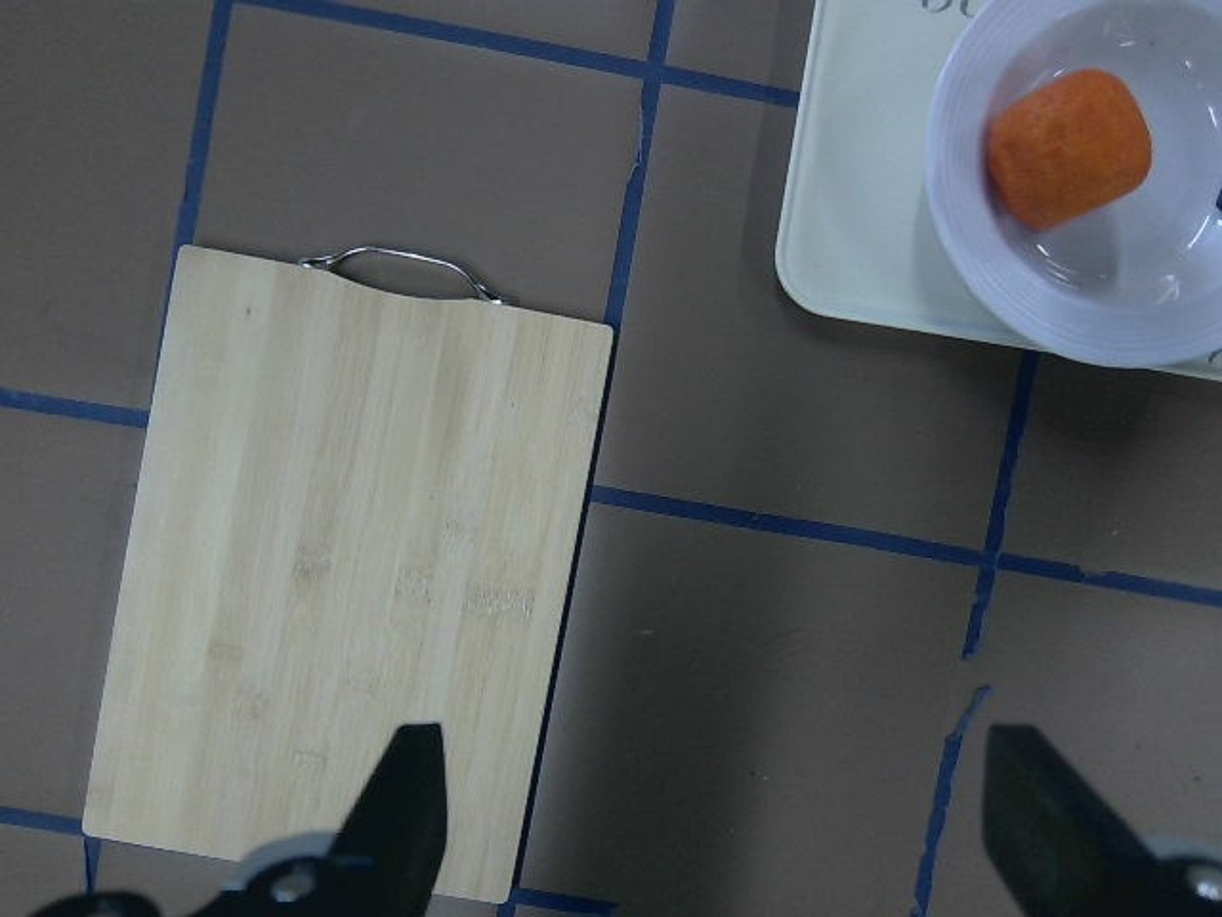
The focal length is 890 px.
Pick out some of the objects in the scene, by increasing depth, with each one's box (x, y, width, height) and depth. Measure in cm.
1. wooden cutting board: [84, 246, 527, 656], 49.2 cm
2. white tray: [775, 0, 264, 350], 50.1 cm
3. white bowl: [926, 0, 296, 367], 50.8 cm

